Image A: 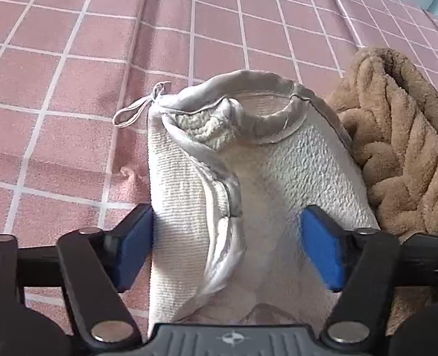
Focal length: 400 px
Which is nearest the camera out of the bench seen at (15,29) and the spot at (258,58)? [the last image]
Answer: bench seen at (15,29)
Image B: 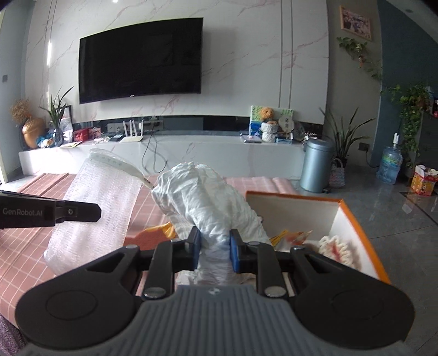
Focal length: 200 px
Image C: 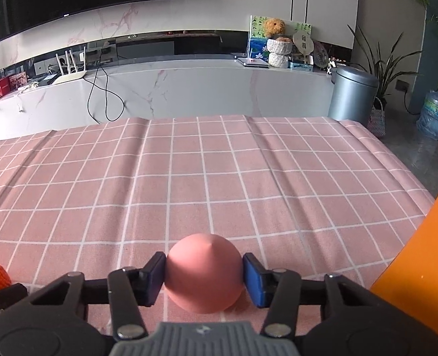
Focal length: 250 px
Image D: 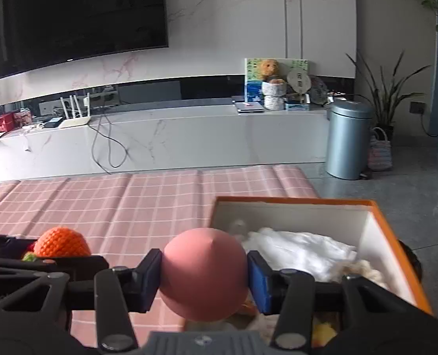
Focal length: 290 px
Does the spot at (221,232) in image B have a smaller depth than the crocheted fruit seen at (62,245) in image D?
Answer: Yes.
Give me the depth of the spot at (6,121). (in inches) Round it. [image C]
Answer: 45
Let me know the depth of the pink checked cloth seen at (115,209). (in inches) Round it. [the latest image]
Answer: 23
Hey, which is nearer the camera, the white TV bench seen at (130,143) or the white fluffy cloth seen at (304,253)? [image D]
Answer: white fluffy cloth
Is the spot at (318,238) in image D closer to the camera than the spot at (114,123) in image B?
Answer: Yes.
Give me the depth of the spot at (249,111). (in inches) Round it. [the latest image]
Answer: 65
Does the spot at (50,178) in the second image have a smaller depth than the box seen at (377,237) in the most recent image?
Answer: No.
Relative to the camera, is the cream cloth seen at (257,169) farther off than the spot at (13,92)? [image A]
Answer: No.
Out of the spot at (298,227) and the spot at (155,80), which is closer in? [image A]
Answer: spot at (298,227)
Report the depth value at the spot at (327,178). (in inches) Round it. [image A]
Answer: 6
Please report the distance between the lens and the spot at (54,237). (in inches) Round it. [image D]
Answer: 6
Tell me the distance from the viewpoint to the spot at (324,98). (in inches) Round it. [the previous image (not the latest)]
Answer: 53
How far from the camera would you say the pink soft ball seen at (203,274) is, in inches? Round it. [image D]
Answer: 5
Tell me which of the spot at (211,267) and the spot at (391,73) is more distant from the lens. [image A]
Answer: spot at (391,73)
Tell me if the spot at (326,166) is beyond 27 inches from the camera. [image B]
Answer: Yes.
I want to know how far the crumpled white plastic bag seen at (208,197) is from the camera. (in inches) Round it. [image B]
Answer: 6
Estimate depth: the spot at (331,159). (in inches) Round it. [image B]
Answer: 56
